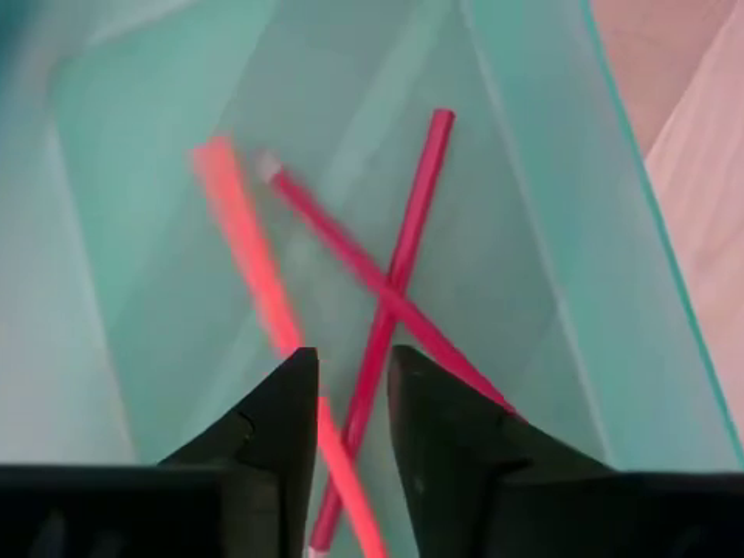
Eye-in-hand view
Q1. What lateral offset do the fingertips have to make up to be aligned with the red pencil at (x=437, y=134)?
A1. Something like 3 cm to the right.

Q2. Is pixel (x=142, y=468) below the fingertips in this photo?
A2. Yes.

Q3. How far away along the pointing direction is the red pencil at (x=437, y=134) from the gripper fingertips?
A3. About 9 cm.

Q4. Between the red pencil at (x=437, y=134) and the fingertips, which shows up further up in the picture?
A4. In the picture, the red pencil at (x=437, y=134) appears further up.

